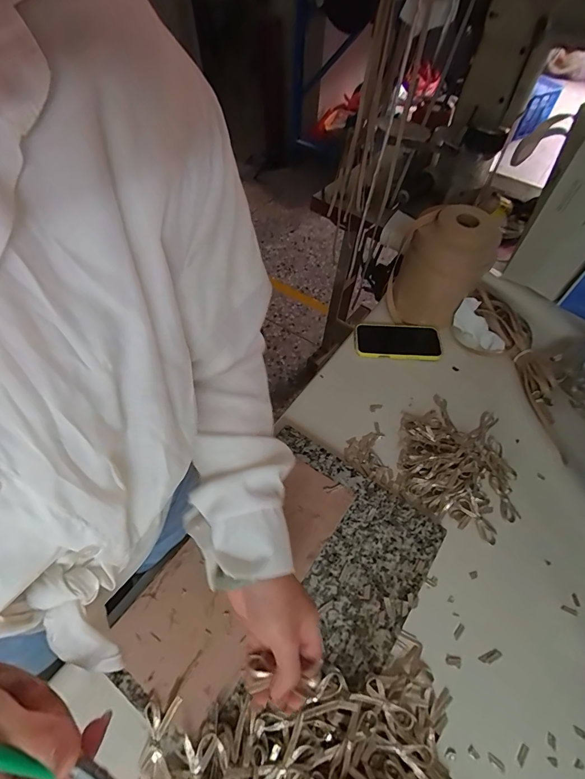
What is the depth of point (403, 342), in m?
0.75
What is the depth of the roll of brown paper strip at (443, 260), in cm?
73.4
